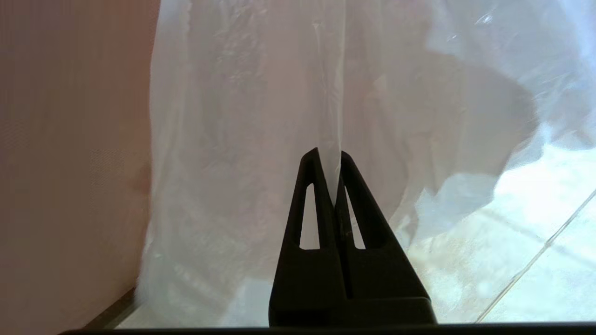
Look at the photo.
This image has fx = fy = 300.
Out of the spot at pixel (514, 177) and the spot at pixel (463, 297), the one further from the camera is the spot at pixel (463, 297).
The image puts the spot at pixel (471, 245) at a depth of 30.5 centimetres.
Checking the spot at pixel (405, 101) against the spot at pixel (427, 276), the farther from the camera turns out to be the spot at pixel (427, 276).
The z-distance from the camera to the spot at pixel (579, 106) is 24.3 centimetres.
